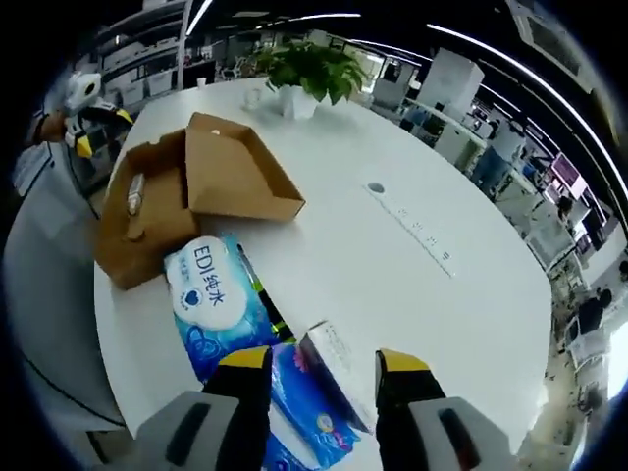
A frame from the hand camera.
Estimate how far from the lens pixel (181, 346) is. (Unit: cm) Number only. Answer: 18.3
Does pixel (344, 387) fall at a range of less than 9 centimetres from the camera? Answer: no
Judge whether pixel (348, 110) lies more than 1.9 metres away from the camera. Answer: no
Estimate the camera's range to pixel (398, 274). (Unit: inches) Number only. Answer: 12.3
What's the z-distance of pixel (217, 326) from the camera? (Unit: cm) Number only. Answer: 15.1
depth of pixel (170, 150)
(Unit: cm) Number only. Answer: 31.9
